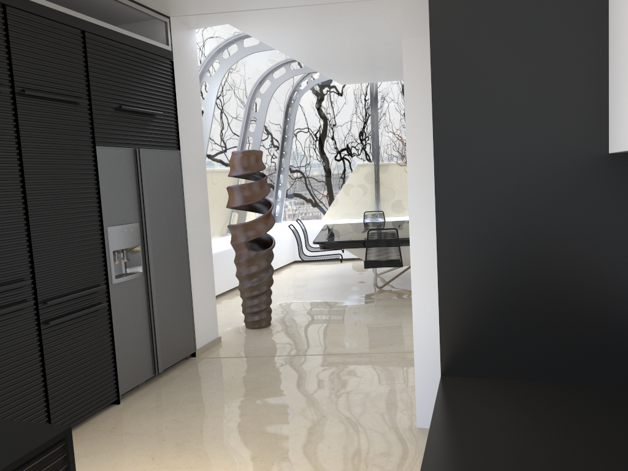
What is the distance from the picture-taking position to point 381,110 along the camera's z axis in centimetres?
951

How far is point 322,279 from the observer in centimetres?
814

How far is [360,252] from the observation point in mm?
6792

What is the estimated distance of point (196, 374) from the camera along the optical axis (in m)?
4.35

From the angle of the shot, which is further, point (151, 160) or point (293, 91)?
point (293, 91)

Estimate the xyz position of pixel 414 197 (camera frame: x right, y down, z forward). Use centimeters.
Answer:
(57, -21, 308)

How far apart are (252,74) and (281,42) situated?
230cm

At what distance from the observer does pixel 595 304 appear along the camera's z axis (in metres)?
1.56

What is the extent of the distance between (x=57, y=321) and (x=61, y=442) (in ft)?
6.57

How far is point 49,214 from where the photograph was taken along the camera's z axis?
3.27 m

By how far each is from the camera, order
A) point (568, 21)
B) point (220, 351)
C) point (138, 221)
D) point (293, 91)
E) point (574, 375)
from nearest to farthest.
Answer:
point (568, 21)
point (574, 375)
point (138, 221)
point (220, 351)
point (293, 91)

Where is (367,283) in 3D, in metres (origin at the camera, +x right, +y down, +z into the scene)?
(0.76, 0.67, 7.71)

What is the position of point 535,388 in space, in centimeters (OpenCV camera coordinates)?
(64, 44, 158)

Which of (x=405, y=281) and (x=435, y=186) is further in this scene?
(x=405, y=281)

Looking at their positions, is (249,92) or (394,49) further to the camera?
(249,92)

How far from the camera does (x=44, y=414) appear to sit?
3205mm

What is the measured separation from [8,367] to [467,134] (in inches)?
108

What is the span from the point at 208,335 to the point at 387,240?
228 cm

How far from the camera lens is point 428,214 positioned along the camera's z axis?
307 cm

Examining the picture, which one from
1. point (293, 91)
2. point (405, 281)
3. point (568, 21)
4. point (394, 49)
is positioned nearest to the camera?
point (568, 21)

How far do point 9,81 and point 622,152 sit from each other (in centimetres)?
304

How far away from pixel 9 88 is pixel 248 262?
2.87 meters

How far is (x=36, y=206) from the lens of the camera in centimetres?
319
